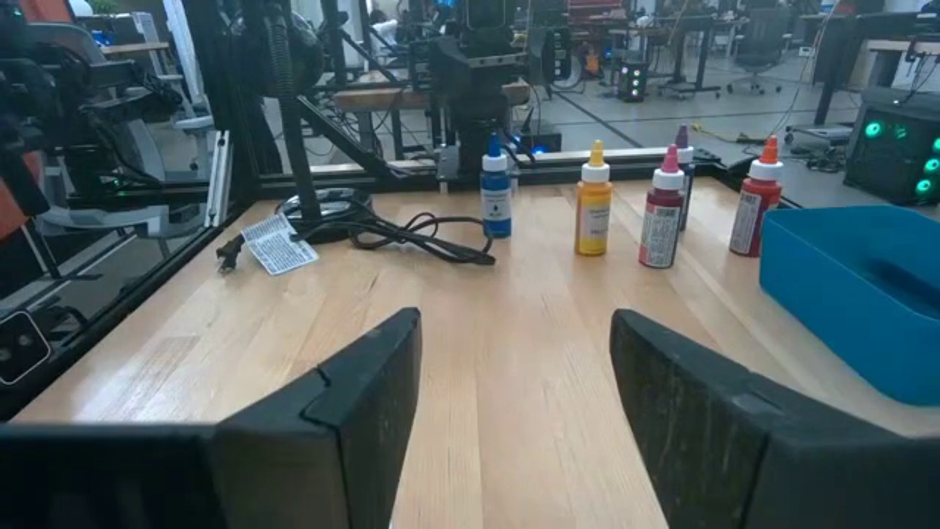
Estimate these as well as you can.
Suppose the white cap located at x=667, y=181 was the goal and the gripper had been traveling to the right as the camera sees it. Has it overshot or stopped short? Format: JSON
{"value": "stopped short"}
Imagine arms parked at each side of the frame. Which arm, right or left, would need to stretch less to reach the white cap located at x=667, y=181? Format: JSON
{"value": "right"}
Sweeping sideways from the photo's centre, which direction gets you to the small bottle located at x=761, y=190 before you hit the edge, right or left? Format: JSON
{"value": "right"}
